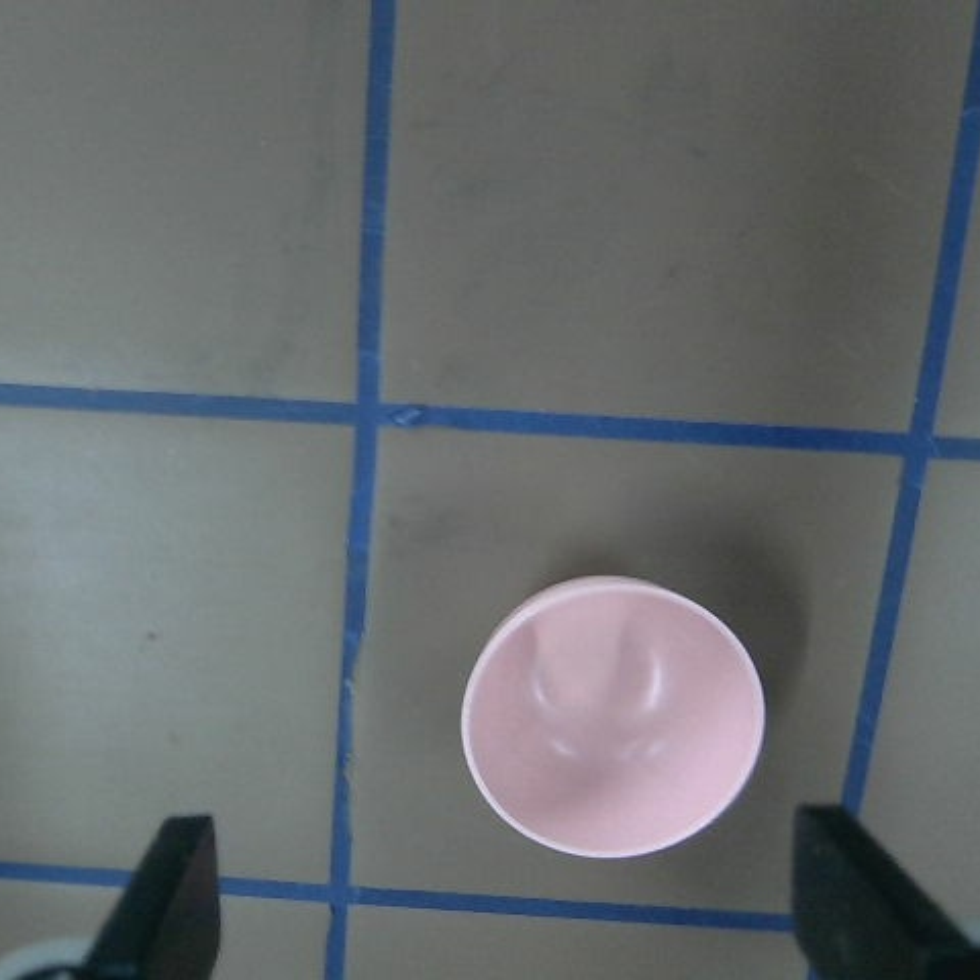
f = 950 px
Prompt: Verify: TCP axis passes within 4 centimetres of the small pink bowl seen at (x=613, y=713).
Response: nope

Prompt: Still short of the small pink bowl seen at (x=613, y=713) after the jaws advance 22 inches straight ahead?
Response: nope

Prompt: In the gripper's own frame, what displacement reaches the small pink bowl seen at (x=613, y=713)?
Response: 7.0 centimetres to the right / 7.1 centimetres down / 26.6 centimetres forward

